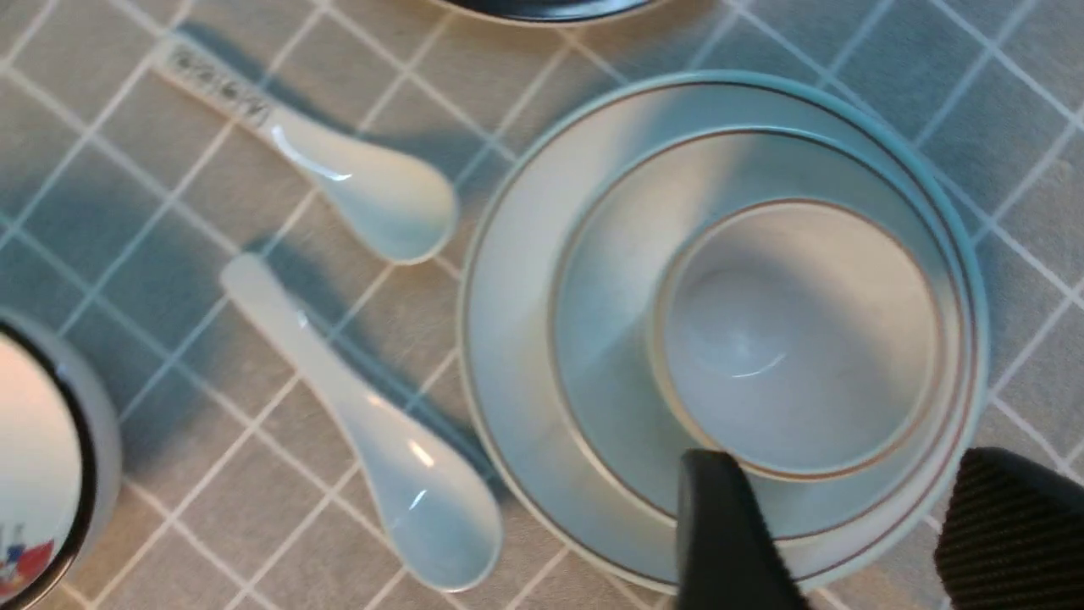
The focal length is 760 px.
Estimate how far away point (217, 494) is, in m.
0.276
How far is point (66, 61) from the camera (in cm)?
26.9
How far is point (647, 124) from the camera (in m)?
0.258
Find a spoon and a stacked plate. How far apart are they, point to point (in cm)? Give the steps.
Spoon: pixel (372, 440), depth: about 27.5 cm
Stacked plate: pixel (507, 296), depth: about 26.0 cm
Gap in the image plane: about 7.1 cm
Depth gap = 27.5 - 26.0 = 1.5 cm
Distance = sqrt(gap in the image plane^2 + depth gap^2) = sqrt(7.1^2 + 1.5^2) = 7.3 cm
